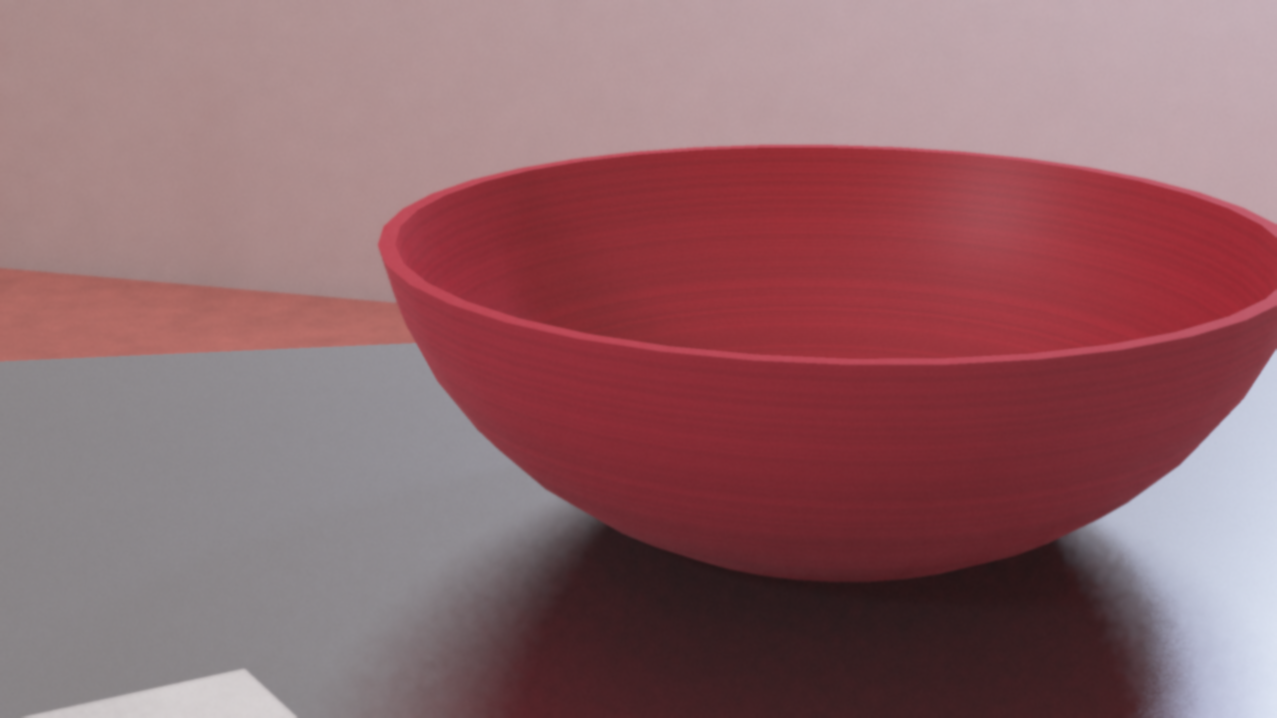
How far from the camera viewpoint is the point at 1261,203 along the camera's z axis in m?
3.142

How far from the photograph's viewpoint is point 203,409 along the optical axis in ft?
1.618

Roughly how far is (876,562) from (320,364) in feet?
0.591

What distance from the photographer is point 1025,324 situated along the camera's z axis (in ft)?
1.562

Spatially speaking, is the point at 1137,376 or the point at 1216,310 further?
the point at 1216,310

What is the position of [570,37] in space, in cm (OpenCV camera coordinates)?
(-9.6, -45.1, 336.3)

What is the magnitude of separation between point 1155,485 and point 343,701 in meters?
0.172

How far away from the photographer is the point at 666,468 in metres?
0.366

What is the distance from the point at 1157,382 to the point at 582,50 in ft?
9.961

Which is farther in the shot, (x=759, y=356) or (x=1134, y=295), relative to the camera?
(x=1134, y=295)

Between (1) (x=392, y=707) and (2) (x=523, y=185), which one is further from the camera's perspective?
(2) (x=523, y=185)

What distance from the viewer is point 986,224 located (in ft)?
1.599

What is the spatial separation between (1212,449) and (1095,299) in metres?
0.038

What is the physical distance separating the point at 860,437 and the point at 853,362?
0.013m

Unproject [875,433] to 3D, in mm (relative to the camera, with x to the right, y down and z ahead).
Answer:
(35, 11, 352)

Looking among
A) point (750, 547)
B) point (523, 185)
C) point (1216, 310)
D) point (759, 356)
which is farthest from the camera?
point (523, 185)

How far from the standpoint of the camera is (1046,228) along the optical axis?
48.1cm

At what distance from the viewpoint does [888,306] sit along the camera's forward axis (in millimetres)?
489

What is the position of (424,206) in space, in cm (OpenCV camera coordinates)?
(-3.9, -2.8, 44.2)

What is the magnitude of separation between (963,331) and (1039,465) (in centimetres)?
12.1

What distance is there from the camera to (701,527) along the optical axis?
37.8 cm

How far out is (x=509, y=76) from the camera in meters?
3.405

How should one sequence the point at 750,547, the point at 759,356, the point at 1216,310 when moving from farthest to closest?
the point at 1216,310, the point at 750,547, the point at 759,356
